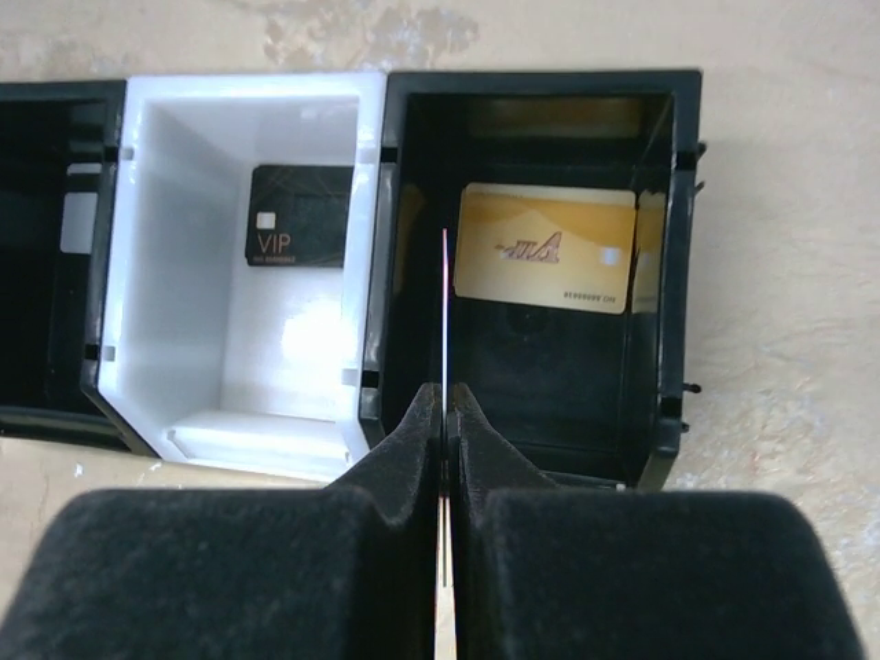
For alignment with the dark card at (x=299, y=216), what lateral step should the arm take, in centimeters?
Left: 8.2 centimeters

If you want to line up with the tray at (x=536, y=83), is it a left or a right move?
Right

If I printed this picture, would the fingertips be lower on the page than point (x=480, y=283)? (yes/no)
Yes

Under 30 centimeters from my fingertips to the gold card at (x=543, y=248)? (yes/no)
Yes

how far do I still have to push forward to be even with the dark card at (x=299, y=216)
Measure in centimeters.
15.8 centimeters

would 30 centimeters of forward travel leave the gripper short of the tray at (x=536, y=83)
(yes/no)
No

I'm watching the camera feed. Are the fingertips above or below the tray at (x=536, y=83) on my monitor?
Below

